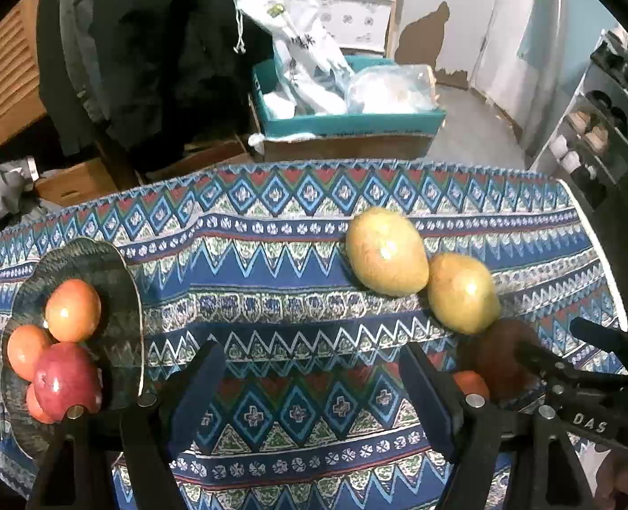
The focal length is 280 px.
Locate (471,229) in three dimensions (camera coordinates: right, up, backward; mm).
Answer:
(192, 33, -295)

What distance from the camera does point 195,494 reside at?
13.5cm

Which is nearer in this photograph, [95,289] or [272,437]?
[272,437]

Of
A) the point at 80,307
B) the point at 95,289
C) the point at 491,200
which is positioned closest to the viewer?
the point at 80,307

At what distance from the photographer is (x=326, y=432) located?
17.7 centimetres

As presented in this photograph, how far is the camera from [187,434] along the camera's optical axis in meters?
0.065

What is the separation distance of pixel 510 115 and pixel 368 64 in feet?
4.312

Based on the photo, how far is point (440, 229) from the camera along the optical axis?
291mm

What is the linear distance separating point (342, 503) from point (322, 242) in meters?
0.233

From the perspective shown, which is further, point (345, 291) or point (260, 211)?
point (260, 211)

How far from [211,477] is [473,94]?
2.102 m

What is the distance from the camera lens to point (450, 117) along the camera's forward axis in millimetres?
1159

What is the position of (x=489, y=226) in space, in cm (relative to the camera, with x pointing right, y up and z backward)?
(22.4, 4.0, -30.0)

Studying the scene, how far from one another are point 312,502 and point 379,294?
19.0 centimetres

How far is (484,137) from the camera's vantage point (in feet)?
3.617

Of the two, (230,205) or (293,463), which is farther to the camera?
(230,205)

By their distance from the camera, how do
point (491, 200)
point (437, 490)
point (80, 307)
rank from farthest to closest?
point (491, 200) > point (80, 307) > point (437, 490)

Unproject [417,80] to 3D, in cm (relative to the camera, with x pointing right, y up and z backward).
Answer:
(19.3, 32.8, -41.3)

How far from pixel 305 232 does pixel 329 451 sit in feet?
0.648

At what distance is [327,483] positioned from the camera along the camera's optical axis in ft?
0.500

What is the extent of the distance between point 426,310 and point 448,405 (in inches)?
7.47

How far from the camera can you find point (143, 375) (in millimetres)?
145

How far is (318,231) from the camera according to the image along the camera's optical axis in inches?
10.66
